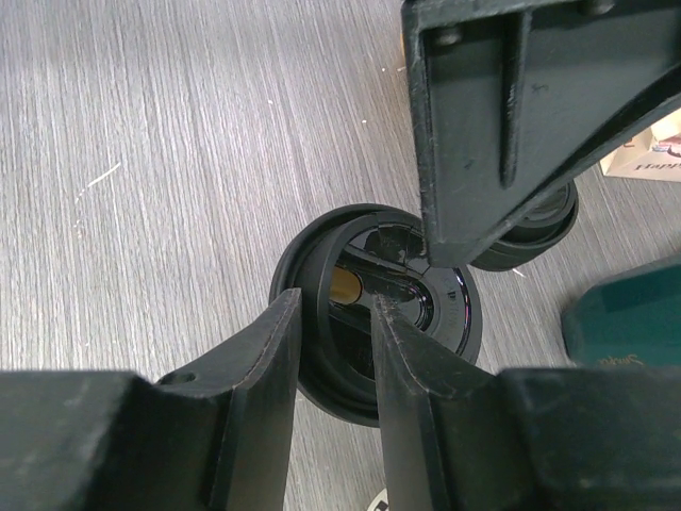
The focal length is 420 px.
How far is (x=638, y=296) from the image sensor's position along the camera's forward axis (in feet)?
0.789

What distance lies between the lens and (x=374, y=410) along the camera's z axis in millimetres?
157

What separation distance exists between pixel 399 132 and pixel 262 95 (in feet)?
0.359

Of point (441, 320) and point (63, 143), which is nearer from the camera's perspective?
point (441, 320)

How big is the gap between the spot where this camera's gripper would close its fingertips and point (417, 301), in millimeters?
33

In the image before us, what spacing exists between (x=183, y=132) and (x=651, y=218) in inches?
15.60

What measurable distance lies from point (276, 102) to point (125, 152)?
0.367 feet

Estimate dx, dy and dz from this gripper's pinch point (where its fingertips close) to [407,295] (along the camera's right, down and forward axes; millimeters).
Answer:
(27, -3, 9)

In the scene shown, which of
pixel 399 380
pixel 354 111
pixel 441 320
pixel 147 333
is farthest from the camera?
pixel 354 111

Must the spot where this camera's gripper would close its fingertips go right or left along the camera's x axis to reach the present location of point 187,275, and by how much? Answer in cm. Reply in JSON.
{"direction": "left", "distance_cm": 9.4}

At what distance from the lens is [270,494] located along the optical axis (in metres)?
0.088

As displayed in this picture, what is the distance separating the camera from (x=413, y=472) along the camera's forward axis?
0.069 metres

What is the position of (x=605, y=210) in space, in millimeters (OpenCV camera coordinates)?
(228, -39, 356)

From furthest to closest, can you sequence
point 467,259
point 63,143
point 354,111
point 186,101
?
1. point 354,111
2. point 186,101
3. point 63,143
4. point 467,259

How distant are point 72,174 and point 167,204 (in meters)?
0.061

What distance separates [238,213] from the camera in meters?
0.281

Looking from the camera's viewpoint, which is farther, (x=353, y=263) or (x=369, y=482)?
(x=369, y=482)

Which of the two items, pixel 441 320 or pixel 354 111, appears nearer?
pixel 441 320

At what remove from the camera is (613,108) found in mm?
101

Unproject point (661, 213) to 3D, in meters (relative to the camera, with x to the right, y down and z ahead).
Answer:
(0.287, -0.037, 0.370)

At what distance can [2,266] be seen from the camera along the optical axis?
9.42 inches

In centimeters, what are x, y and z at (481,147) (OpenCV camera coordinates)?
(3.8, -2.9, 11.2)

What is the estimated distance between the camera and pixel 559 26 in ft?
0.304

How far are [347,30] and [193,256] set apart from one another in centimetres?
23.0

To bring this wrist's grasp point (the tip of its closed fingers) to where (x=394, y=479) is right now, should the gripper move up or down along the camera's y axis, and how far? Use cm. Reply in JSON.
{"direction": "down", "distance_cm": 3.2}

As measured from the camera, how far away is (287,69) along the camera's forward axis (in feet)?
1.061

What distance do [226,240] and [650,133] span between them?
1.090 feet
